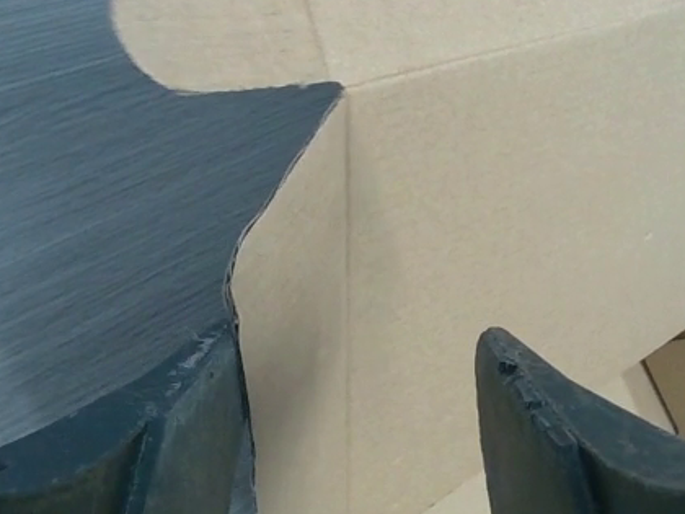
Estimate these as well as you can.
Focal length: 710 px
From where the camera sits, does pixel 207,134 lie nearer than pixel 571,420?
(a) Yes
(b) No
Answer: (b) No
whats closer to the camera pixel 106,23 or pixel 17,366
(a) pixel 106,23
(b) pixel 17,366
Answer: (b) pixel 17,366
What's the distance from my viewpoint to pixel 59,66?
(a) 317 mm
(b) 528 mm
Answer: (a) 317 mm
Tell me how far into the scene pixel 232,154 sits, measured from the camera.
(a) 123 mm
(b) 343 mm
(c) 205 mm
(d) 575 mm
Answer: (b) 343 mm
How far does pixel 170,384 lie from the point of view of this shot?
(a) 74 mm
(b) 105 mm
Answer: (b) 105 mm
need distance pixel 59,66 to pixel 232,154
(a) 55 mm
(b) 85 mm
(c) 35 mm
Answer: (b) 85 mm
